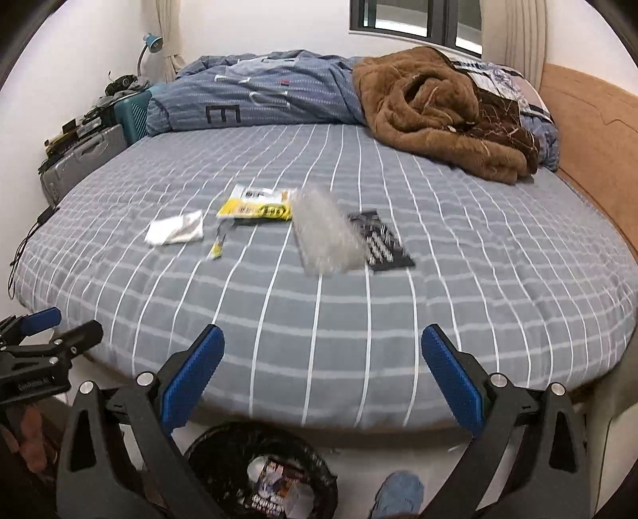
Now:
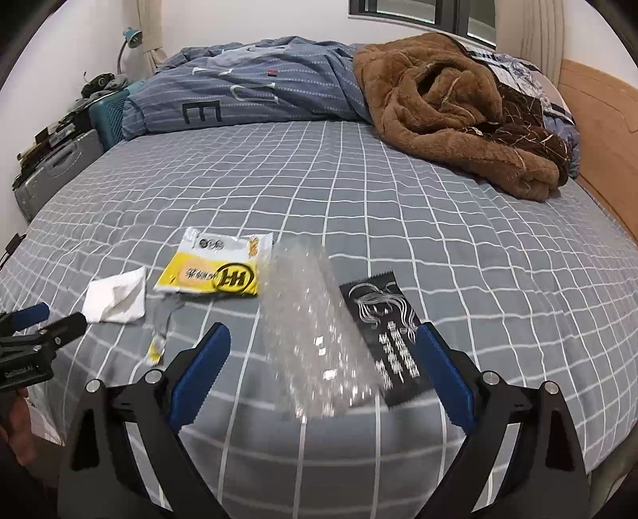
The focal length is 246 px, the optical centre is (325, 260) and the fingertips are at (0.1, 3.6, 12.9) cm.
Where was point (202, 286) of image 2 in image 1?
[251, 214]
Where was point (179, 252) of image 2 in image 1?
[231, 198]
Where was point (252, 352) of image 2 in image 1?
[286, 246]
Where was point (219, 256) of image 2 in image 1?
[260, 200]
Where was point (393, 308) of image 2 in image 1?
[376, 227]
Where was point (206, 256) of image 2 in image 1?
[251, 200]
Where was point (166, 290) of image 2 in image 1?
[224, 217]
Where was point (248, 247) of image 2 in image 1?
[280, 196]
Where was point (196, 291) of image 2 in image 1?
[247, 217]
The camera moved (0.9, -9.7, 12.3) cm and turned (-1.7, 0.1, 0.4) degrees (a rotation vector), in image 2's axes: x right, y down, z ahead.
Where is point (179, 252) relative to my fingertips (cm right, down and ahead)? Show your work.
Match in image 1: (231, 198)
Lens distortion: too large to triangulate
Depth by eye ~ 23.2 cm
Right of the camera ~ -15.7 cm
Down from the camera ~ -0.9 cm
Offset = (right, down, depth) - fingertips = (-15.7, -0.9, 23.2) - (0.1, 3.6, 12.9) = (-15.8, -4.5, 10.3) cm
Is that point where the fingertips would close? no
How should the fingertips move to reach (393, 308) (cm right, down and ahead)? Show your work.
Match in image 1: (376, 227)
Lens distortion: small
With the camera's turn undone = (376, 227) rotated by (1.7, -0.1, -0.4) degrees = (376, 219)
Shift in y = 219 - 308 = -89 px
Pixels from centre = 219 - 260 = -41 px
Depth = (focal length * move down - pixels from centre * move ahead) / shift = (246 * (-9.7) - (-41) * 12.3) / (-89) = (-2386.2 - (-504.3)) / (-89) = -1881.9 / (-89) = 21.1 cm
Right of the camera ~ 6.1 cm
Down from the camera ~ 4.3 cm
Offset = (right, down, depth) - fingertips = (6.1, 4.3, 21.1) - (0.1, 3.6, 12.9) = (6.0, 0.7, 8.2) cm
Is that point where the fingertips would close? no
